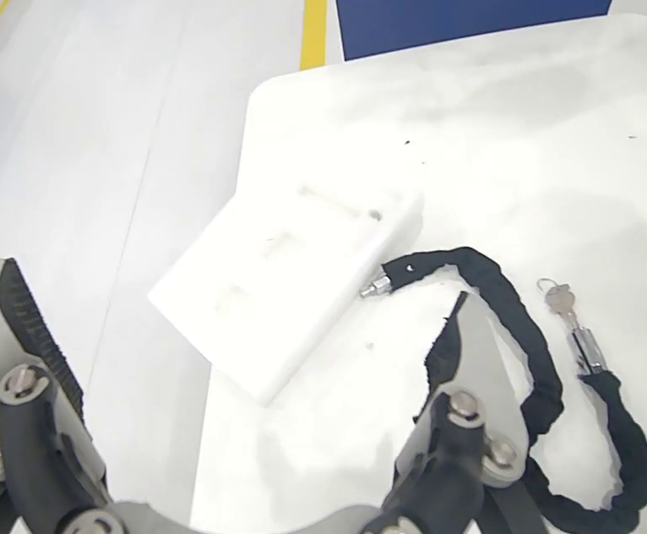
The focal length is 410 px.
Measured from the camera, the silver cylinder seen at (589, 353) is 414 mm away.
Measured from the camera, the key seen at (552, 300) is 449 mm away.
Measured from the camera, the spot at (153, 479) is 1004 mm away.
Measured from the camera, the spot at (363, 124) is 606 mm away.
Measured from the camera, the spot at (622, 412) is 378 mm away.
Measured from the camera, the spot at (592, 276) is 454 mm away.
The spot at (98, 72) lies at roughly 1913 mm from the camera.
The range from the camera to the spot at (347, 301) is 463 mm.
